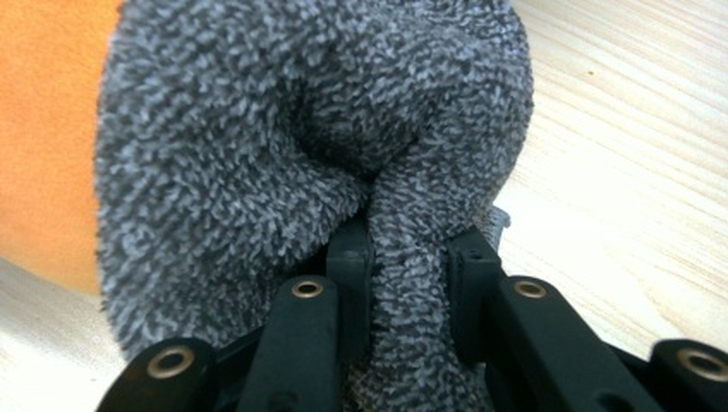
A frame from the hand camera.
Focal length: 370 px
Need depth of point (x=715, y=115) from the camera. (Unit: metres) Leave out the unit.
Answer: 0.196
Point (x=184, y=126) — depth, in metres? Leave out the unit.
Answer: 0.067
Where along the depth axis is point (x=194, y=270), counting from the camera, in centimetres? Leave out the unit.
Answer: 7.6
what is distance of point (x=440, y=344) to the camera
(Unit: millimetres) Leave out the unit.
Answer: 75
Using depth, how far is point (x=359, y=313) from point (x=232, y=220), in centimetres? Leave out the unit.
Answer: 3.1
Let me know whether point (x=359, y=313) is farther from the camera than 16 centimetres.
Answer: Nope
